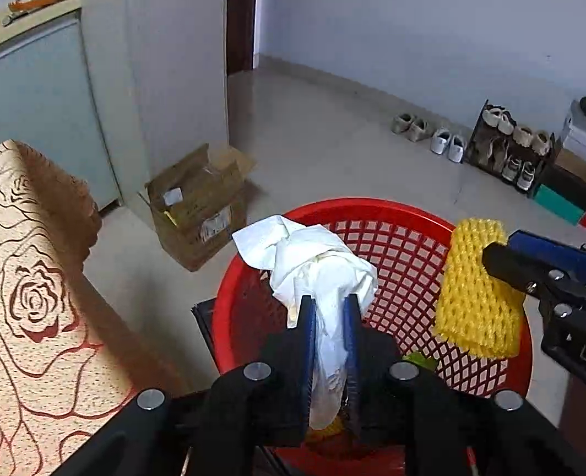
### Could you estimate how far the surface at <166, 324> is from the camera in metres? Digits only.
0.891

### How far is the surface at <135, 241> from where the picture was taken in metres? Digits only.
1.074

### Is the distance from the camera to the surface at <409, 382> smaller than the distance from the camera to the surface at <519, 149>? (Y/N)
Y

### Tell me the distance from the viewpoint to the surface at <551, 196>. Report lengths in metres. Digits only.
1.244

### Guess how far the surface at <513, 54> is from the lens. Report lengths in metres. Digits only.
1.191

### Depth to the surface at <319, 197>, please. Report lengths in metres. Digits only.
1.265

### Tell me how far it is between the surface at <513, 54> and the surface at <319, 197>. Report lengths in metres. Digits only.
1.184

